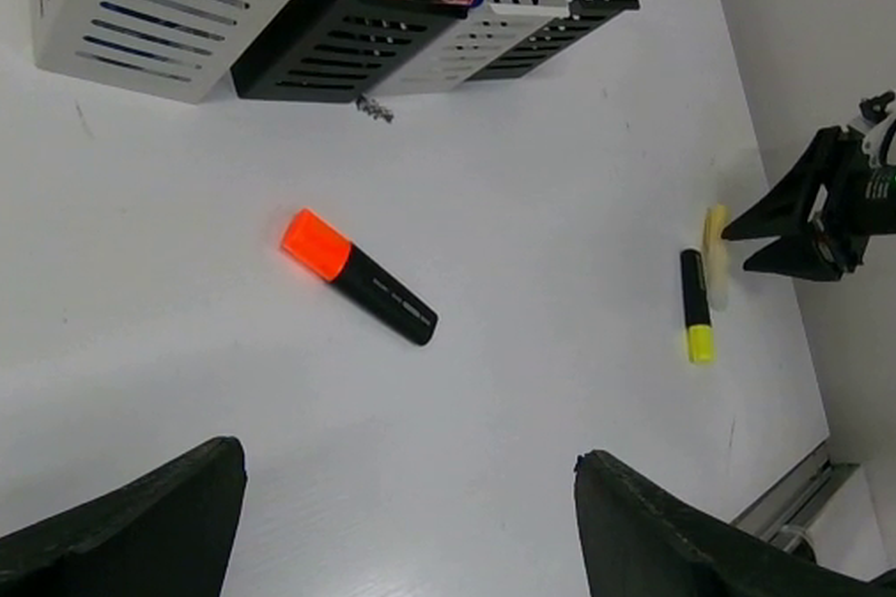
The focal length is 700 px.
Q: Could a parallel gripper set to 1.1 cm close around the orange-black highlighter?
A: no
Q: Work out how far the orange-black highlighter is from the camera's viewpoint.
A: Maybe 36.8 cm.
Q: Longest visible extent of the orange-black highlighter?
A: Somewhere around 10.6 cm.
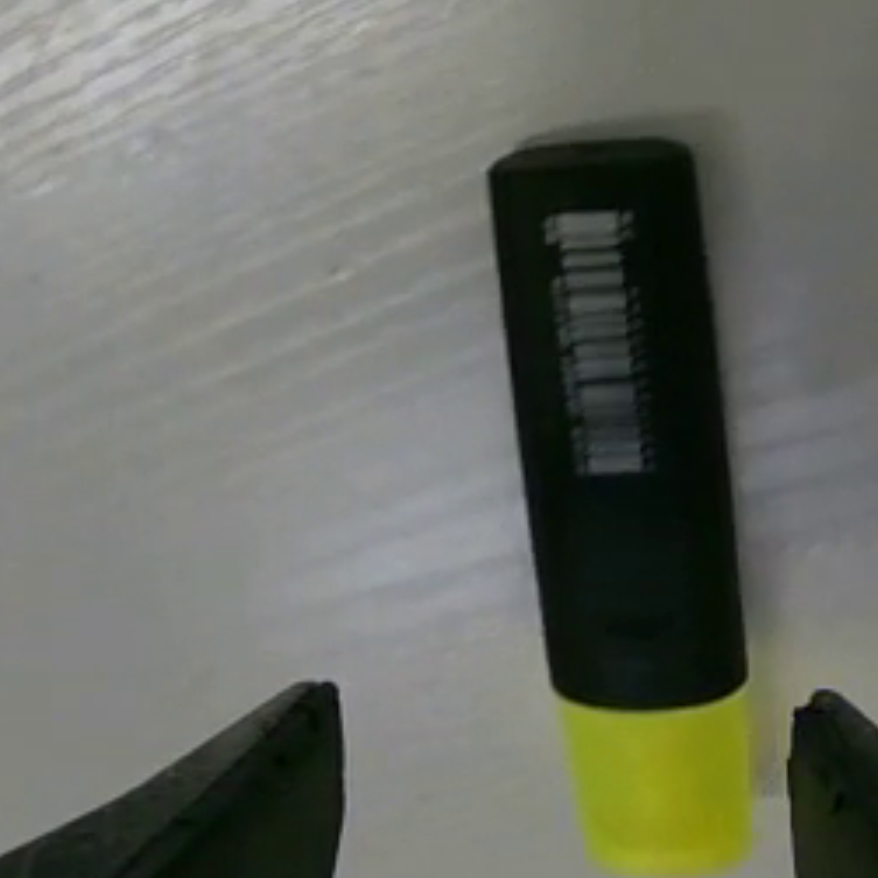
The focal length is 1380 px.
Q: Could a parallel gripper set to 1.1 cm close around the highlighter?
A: no
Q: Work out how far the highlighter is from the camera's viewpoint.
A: Maybe 15.2 cm.
